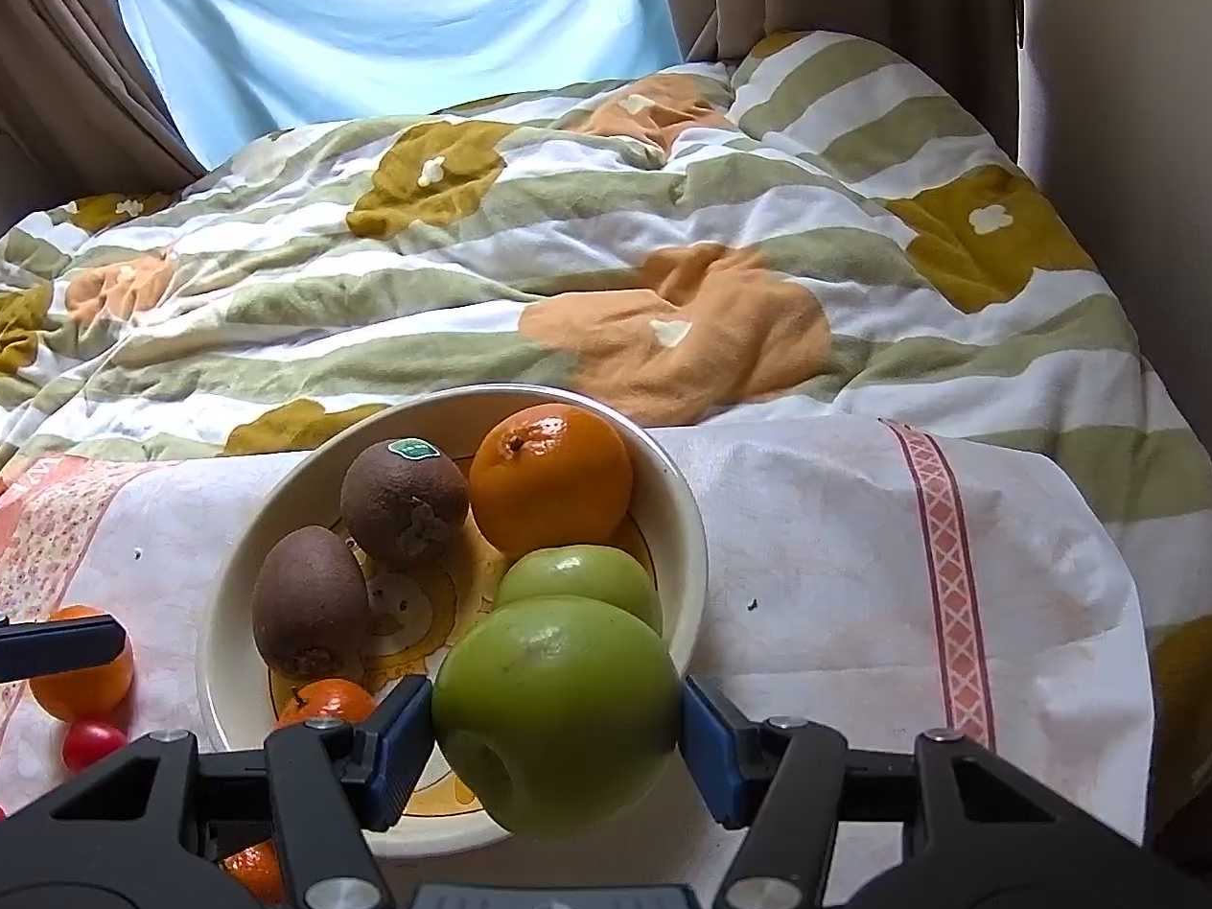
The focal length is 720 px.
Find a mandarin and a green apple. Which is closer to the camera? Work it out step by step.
Mandarin: at (552, 478), depth ≈ 24.0 cm
Green apple: at (558, 699), depth ≈ 11.5 cm
Compare the depths: 11.5 < 24.0
Answer: green apple
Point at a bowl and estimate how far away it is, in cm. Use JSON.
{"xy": [425, 608], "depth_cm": 27.5}
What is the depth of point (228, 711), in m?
0.240
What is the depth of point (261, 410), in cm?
72.2
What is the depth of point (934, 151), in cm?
66.2
